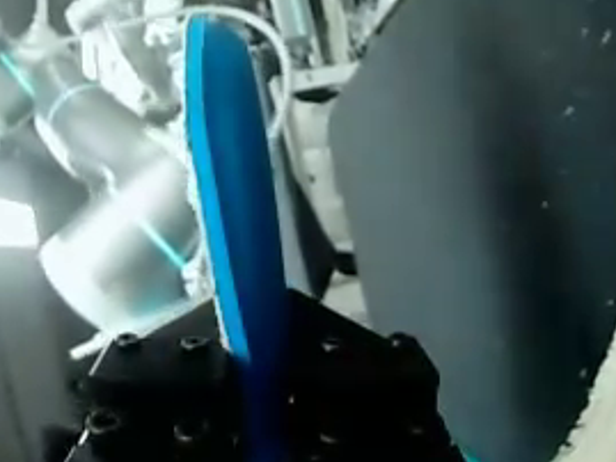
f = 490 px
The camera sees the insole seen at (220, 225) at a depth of 9 cm.
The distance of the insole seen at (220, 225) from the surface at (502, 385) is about 30 cm.
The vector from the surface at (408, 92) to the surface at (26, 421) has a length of 467 cm.
